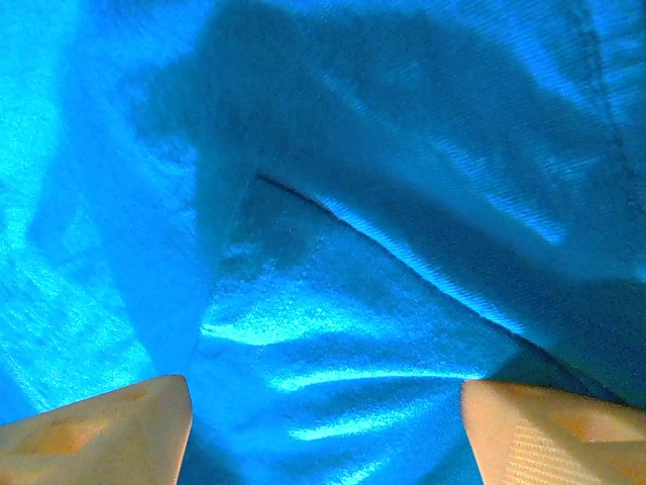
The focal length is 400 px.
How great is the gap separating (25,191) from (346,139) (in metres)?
0.14

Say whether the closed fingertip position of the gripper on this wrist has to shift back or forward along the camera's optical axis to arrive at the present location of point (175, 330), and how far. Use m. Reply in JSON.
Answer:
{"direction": "forward", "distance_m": 0.051}

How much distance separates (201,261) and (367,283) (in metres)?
0.06

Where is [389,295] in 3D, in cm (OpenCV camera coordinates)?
(1.4, 1.2, 9.0)

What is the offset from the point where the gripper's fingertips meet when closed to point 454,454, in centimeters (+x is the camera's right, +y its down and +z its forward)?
(3.2, 1.9, 0.8)

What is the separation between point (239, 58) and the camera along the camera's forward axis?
0.08m

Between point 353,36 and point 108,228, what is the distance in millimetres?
111

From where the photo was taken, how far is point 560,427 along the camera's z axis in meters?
0.07

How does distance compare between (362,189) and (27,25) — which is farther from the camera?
(27,25)

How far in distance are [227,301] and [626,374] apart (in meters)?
0.09

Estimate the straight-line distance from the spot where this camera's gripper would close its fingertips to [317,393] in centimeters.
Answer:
2.5

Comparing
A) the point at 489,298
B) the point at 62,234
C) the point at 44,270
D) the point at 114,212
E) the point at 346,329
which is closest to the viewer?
the point at 489,298

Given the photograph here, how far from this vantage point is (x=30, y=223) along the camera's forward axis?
0.548 ft

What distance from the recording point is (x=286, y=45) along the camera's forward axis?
77mm

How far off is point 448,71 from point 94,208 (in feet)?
0.41

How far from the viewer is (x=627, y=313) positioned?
6.7 cm

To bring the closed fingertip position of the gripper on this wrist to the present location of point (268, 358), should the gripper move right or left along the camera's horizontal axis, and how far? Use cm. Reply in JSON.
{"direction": "left", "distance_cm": 1.9}

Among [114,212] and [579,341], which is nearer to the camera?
[579,341]

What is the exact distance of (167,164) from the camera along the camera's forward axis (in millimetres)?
109

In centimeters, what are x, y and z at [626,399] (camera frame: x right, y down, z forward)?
(5.6, 2.9, 7.3)

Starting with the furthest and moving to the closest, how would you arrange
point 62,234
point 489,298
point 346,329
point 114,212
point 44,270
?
point 44,270
point 62,234
point 114,212
point 346,329
point 489,298

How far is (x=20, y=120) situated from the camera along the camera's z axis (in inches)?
5.28

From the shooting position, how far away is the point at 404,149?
7.5 centimetres

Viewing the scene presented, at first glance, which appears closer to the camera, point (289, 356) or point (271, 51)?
point (271, 51)

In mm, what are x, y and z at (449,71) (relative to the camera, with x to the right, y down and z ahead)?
(20, -28, 65)

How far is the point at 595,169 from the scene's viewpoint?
0.06 m
